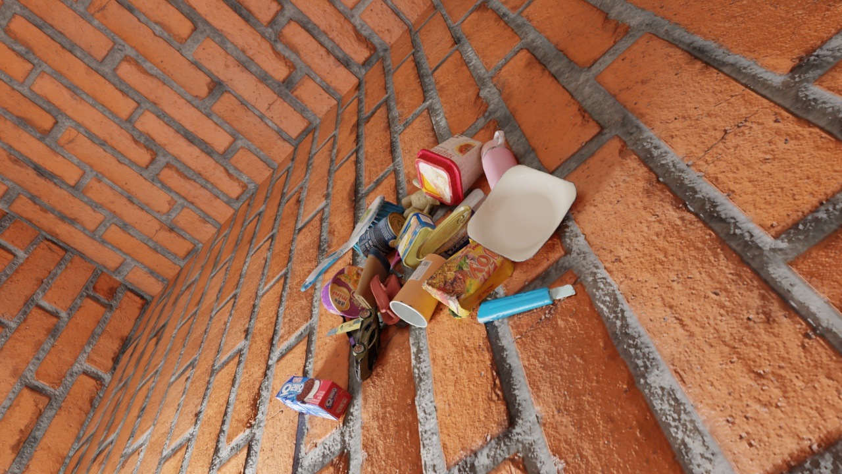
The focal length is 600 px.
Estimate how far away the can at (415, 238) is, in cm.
125.9
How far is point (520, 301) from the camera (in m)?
0.906
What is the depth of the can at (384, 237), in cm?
139.6
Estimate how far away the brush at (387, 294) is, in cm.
119.0
